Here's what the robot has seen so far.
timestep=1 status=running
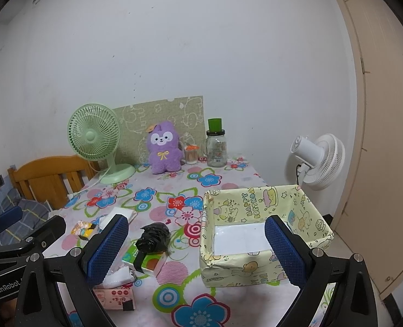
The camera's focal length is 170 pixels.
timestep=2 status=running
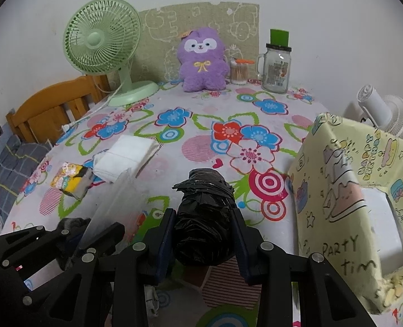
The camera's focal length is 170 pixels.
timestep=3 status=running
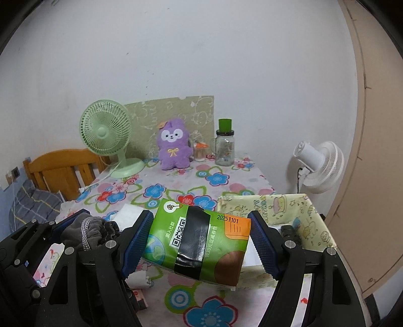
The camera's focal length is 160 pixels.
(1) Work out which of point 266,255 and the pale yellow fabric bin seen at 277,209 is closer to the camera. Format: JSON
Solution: {"answer": "point 266,255"}
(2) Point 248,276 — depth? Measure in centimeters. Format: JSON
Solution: {"answer_cm": 15.8}
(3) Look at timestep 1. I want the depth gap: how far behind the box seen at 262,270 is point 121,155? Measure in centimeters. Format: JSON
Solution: {"answer_cm": 57.9}
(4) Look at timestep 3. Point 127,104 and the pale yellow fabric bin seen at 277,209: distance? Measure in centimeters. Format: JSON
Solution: {"answer_cm": 72.7}
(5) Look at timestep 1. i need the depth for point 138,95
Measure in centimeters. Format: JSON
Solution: {"answer_cm": 67.3}
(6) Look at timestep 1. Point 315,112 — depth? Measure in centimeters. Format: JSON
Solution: {"answer_cm": 76.3}
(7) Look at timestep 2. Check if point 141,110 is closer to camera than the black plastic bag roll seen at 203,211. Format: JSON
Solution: {"answer": false}
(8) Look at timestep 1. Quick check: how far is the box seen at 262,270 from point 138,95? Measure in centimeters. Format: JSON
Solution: {"answer_cm": 76.0}
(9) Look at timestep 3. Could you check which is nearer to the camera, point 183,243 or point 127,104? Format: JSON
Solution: {"answer": "point 183,243"}
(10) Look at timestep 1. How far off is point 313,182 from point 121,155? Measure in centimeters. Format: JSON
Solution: {"answer_cm": 93.0}
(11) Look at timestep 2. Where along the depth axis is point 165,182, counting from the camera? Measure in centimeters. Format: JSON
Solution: {"answer_cm": 21.6}
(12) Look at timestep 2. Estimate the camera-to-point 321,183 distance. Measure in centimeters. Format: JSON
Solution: {"answer_cm": 11.0}
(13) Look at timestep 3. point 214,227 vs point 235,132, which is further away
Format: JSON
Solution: {"answer": "point 235,132"}
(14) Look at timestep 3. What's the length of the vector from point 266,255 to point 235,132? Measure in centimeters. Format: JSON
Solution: {"answer_cm": 70.6}
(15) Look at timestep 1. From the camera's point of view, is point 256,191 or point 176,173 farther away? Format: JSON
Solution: {"answer": "point 176,173"}
